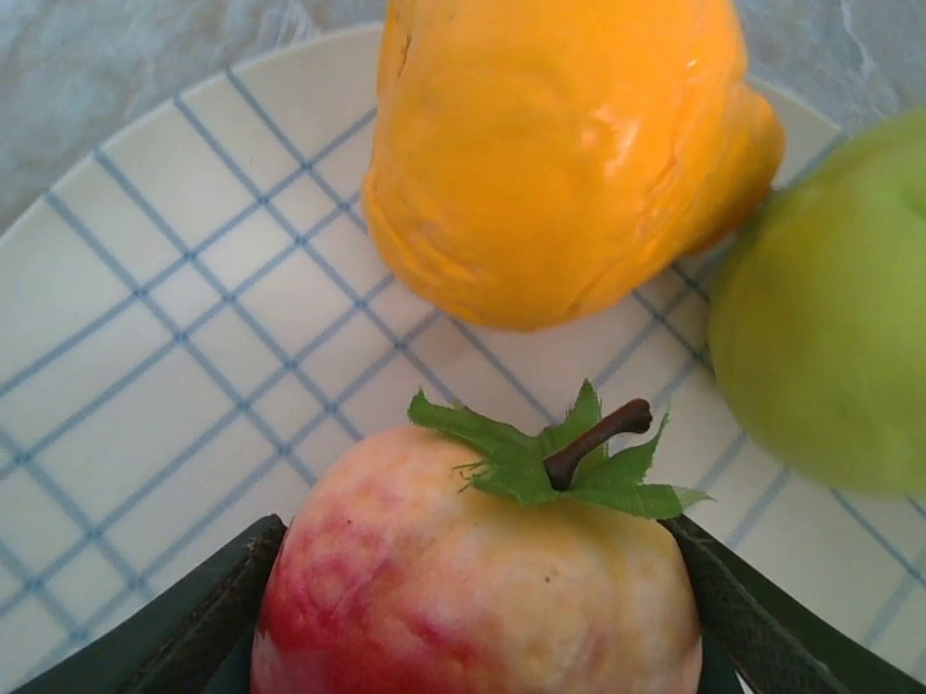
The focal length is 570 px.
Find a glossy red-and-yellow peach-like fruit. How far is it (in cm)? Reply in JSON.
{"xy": [478, 579], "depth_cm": 6.5}
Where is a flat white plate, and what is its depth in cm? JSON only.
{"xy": [145, 362], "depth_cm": 11.4}
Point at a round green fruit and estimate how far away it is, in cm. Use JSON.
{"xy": [832, 318], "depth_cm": 8.4}
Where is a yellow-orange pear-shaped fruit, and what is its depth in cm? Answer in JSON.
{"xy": [565, 145], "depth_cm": 7.7}
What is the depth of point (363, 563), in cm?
6.9
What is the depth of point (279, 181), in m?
0.125
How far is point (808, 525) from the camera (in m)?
0.125
